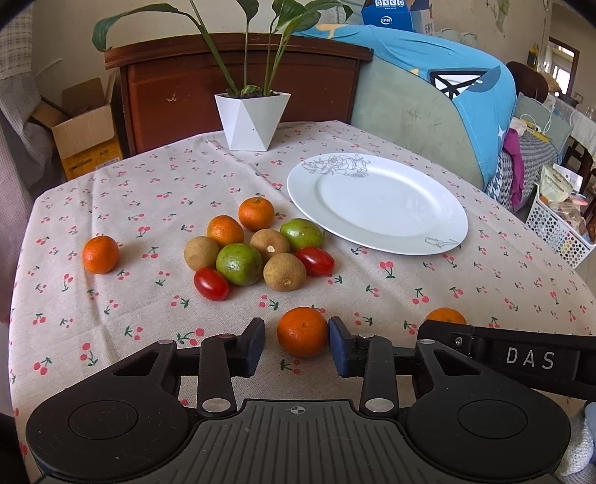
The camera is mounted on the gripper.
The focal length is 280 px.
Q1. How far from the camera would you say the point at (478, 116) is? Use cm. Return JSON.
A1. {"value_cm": 34.0}

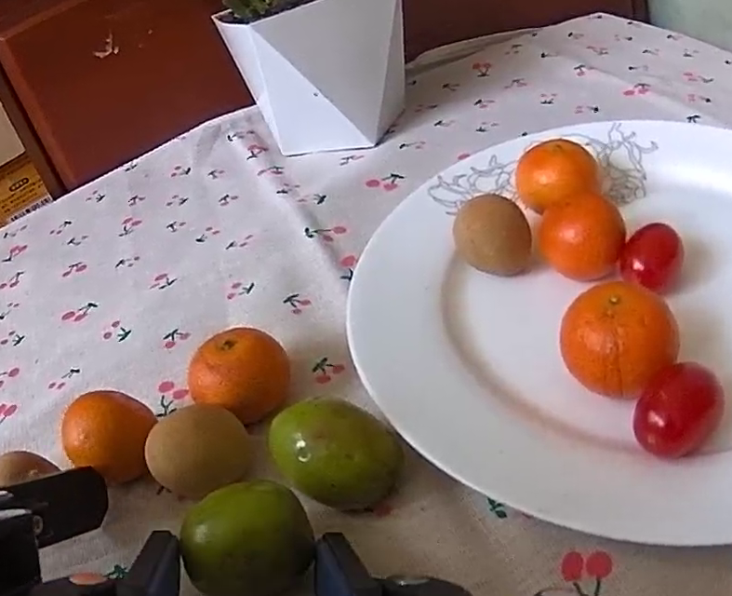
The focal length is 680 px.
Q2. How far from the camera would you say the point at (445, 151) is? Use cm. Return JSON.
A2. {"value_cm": 33.5}

